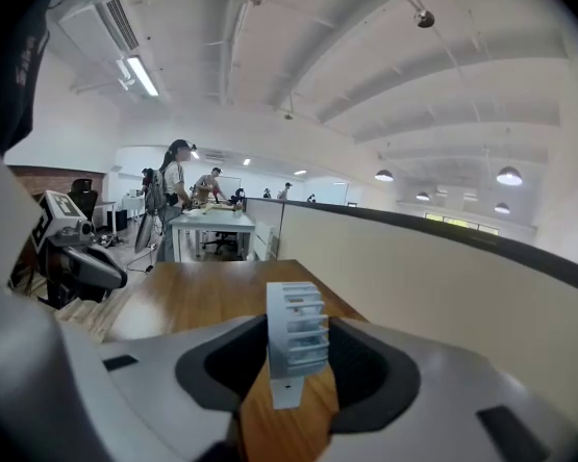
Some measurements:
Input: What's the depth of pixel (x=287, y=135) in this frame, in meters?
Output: 3.842 meters
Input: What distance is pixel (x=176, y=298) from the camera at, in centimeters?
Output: 34.6 centimeters
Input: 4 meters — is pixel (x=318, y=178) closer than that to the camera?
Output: No
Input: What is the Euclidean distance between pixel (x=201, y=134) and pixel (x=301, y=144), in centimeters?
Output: 261.5 centimeters
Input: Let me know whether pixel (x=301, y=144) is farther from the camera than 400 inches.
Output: No
